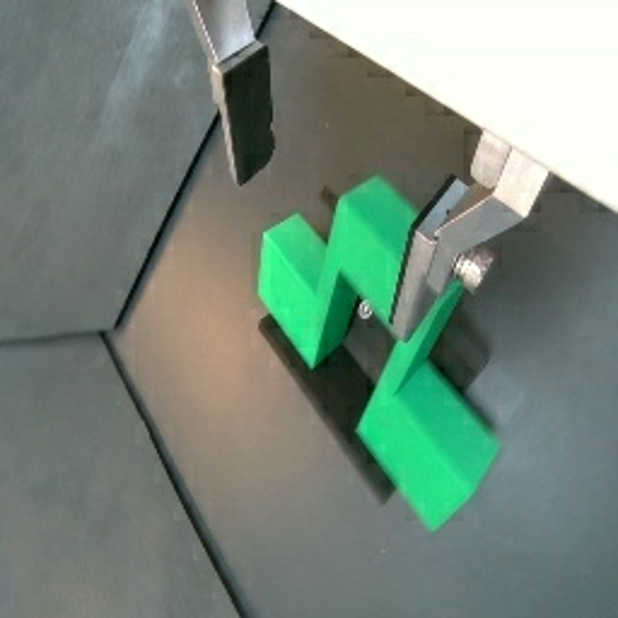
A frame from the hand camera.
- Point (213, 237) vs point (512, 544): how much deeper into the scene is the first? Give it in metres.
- About 0.117 m.
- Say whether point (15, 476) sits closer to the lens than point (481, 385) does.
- Nope
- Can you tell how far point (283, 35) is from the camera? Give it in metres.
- Depth: 0.314 m.
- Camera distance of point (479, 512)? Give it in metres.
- Roughly 0.227 m from the viewpoint.
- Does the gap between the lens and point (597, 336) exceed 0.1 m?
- Yep
